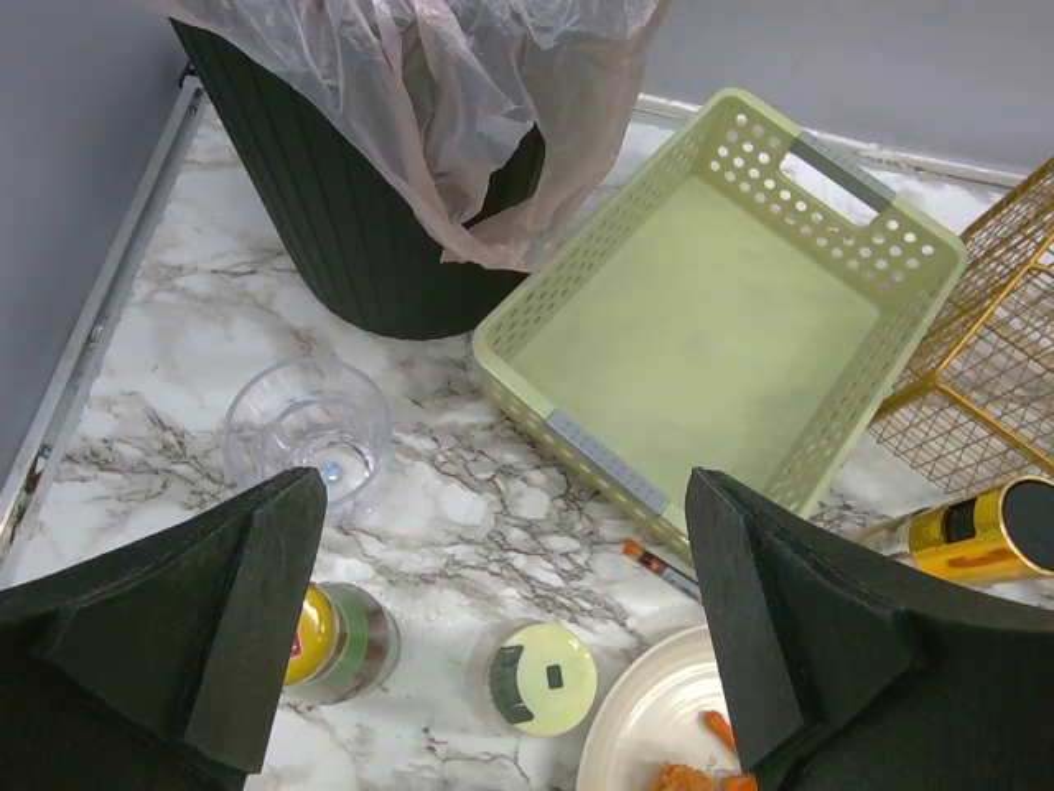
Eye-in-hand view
Input: Of the pale-lidded jar located at (544,678) or the yellow-green jar located at (338,638), which would a right-moving sweep hit last?
Output: the pale-lidded jar
Input: Which side of centre would the yellow-green jar located at (338,638) appear on in a copy of this photo wrongly mirrored left-to-right twice, left or right?
Output: left
